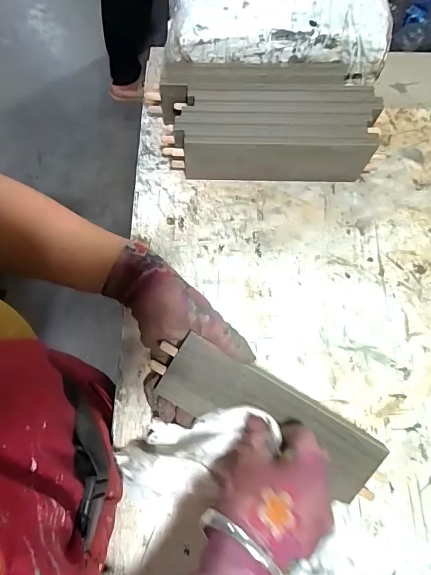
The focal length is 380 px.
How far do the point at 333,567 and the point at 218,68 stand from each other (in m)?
0.504

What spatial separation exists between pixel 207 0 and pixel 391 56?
0.265m

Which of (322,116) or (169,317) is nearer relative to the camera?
(169,317)

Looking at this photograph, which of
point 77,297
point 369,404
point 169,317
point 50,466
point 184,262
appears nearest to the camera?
point 50,466

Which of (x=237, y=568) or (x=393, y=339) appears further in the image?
(x=393, y=339)

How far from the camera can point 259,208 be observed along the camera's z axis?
1.506 feet

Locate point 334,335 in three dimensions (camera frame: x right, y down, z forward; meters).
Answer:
(0.123, 0.052, 0.410)

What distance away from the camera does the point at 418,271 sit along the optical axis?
0.438 metres

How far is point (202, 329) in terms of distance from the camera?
326 mm

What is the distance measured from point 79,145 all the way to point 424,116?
1.602m

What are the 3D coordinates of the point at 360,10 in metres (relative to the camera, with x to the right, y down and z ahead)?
(0.149, -0.290, 0.424)

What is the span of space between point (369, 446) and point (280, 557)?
0.461 ft

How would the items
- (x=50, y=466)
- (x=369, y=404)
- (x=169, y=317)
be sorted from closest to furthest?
(x=50, y=466)
(x=169, y=317)
(x=369, y=404)

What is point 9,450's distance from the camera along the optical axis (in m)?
0.185

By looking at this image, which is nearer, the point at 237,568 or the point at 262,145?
the point at 237,568

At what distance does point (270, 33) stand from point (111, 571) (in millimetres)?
553

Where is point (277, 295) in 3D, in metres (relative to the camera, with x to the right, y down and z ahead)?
(0.065, 0.010, 0.424)

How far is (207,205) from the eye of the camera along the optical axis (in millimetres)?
458

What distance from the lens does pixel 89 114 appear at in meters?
1.715

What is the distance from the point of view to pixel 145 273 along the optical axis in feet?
1.107

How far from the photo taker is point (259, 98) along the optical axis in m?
0.427

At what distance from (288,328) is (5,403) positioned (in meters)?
0.290

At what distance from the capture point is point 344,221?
17.94 inches
